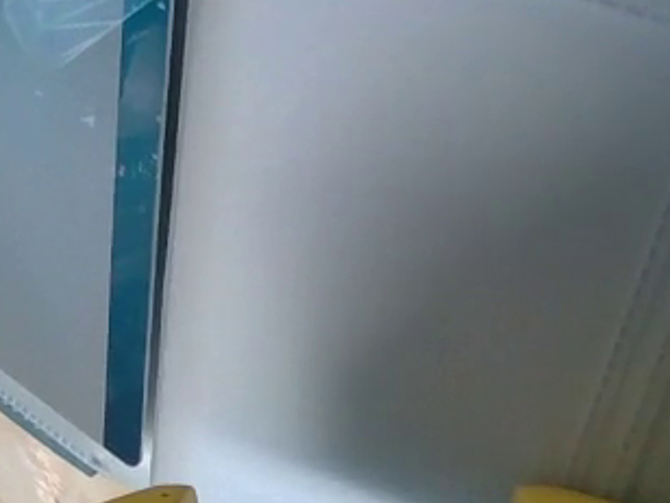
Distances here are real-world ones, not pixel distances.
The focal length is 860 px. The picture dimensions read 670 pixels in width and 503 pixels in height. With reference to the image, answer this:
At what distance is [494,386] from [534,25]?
39 mm

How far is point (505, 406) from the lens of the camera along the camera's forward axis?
9.4 cm

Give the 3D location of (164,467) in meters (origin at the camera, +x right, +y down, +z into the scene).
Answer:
(-0.026, 0.033, 0.135)

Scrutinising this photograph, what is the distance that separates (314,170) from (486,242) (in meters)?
0.02

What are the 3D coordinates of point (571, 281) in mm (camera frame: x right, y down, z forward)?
(23, 3, 84)

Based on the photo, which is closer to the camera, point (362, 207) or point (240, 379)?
point (362, 207)

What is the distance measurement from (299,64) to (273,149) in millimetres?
11

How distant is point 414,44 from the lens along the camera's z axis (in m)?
0.08

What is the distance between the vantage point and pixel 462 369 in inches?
3.74

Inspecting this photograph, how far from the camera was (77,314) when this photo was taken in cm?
13.3

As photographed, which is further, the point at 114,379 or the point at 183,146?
the point at 114,379

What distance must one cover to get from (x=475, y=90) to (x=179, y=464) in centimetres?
7.9

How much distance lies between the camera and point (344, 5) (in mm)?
86

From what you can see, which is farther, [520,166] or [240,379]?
[240,379]

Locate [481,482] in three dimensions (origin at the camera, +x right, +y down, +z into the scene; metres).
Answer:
(0.017, 0.026, 0.100)

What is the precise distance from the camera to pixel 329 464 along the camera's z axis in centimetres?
11.3

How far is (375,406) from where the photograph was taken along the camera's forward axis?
0.10 m

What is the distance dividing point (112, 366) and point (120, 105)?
0.139 ft

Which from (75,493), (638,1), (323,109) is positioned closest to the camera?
(638,1)

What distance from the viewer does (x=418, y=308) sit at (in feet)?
0.31

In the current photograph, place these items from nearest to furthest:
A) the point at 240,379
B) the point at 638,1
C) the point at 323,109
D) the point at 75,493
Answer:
the point at 638,1, the point at 323,109, the point at 240,379, the point at 75,493

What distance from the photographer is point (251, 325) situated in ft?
0.36
